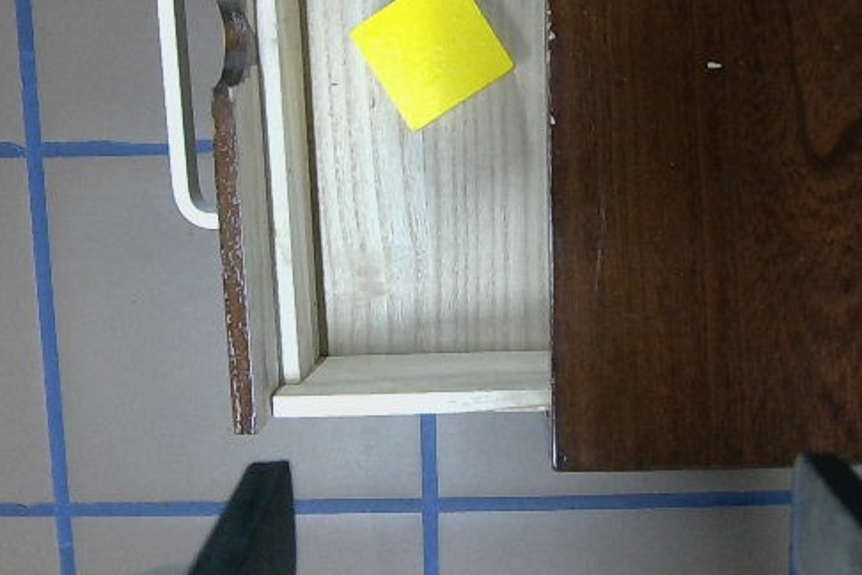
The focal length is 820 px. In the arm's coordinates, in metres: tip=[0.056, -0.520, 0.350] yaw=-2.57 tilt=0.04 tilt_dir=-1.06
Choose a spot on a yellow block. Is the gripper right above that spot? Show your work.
Yellow block: pixel (431, 48)
Spot straight below the gripper: (503, 265)
Offset right in the picture: about -0.029 m
Offset up in the picture: about 0.099 m
Picture right, in the arm's axes = (cos(yaw), sin(yaw)) = (cos(-2.57), sin(-2.57)) = (-0.841, -0.541)
Picture up, in the arm's axes = (-sin(yaw), cos(yaw)) = (0.541, -0.841)
Move = offset right * picture right + offset up * picture up = -0.029 * (-0.841, -0.541) + 0.099 * (0.541, -0.841) = (0.078, -0.068) m
Target = tip + move = (0.056, -0.520) + (0.078, -0.068) = (0.134, -0.588) m
Distance to move = sqrt(0.078^2 + (-0.068)^2) = 0.103 m
Lined up (within 0.02 m)? 0.103 >= 0.02, so no
